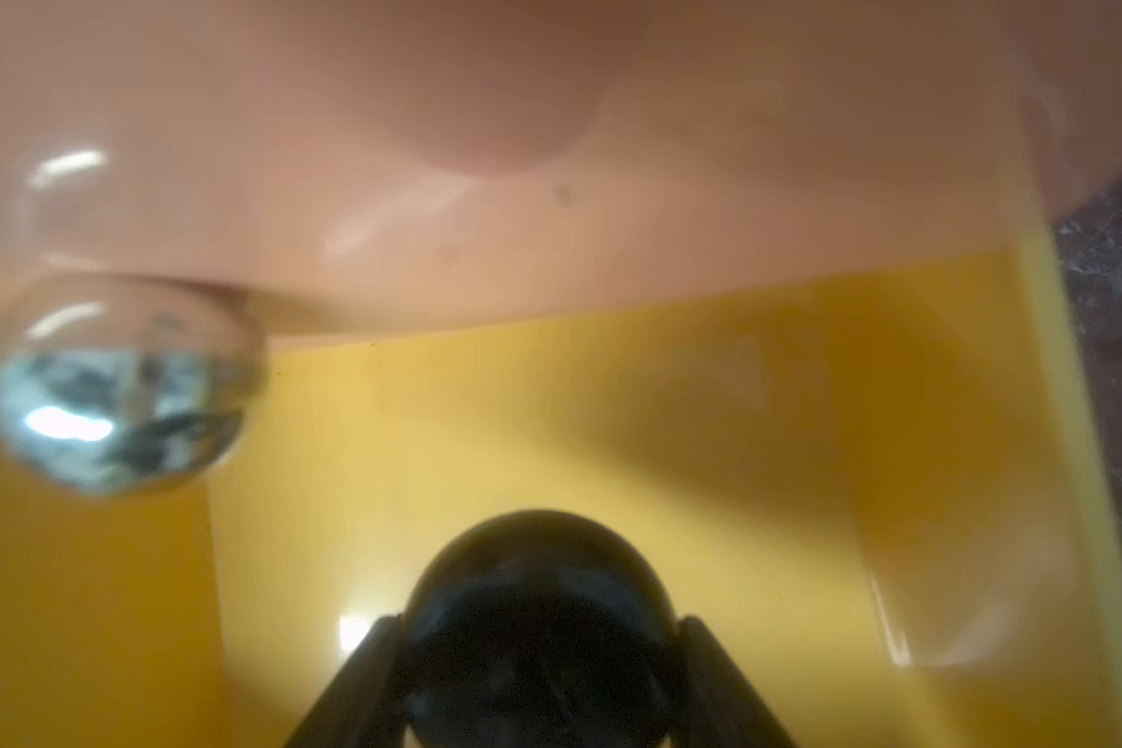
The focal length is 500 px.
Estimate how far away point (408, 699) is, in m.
0.076
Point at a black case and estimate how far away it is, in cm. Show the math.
Location: (537, 572)
Endpoints: (401, 662), (675, 654)
Size in the image = √((675 − 401)² + (662 − 654)²) = 274 px
Physical size ≈ 4.2 cm
Distance = focal length × physical size ÷ size in the image = 500 × 4.2 ÷ 274 = 7.7 cm
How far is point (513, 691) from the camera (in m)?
0.074
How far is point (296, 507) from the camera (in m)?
0.168
